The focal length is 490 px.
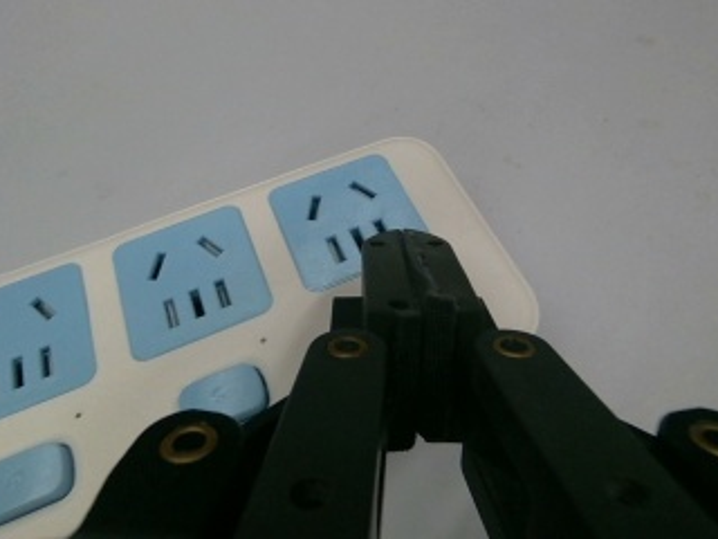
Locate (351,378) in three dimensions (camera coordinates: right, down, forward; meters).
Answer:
(-0.001, 0.015, 0.067)

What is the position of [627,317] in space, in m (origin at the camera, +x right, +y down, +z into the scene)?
(0.075, 0.014, 0.135)

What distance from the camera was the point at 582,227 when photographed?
0.492ft

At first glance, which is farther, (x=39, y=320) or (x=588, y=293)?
(x=588, y=293)

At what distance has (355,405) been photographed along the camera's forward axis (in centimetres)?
6.2

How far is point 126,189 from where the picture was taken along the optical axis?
171 mm

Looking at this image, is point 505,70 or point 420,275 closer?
point 420,275

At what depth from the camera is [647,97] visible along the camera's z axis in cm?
17.6

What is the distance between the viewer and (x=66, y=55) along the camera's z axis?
0.208 meters

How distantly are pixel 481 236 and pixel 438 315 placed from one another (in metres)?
0.053

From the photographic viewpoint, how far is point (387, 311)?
8.0cm

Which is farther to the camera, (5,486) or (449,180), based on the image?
(449,180)

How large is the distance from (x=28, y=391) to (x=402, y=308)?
88 millimetres

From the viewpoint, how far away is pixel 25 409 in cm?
10.7

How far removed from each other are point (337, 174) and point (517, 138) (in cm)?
7.2

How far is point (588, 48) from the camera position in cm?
19.0

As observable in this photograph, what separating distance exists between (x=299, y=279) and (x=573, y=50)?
0.151 meters
